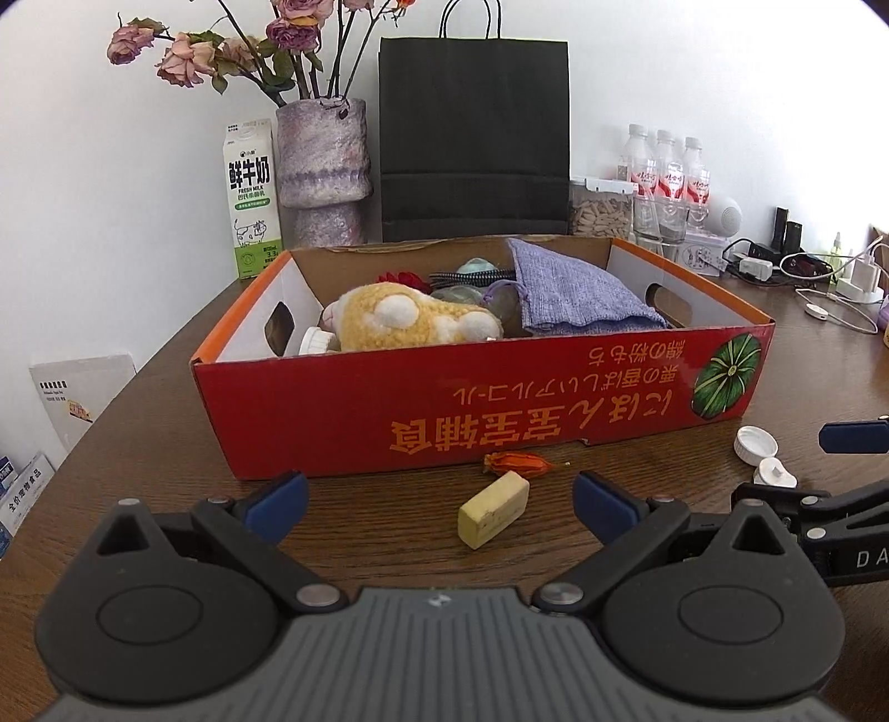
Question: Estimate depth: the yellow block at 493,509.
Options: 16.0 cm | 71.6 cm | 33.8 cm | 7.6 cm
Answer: 16.0 cm

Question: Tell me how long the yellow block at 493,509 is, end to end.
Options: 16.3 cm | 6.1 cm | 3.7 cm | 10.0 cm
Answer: 3.7 cm

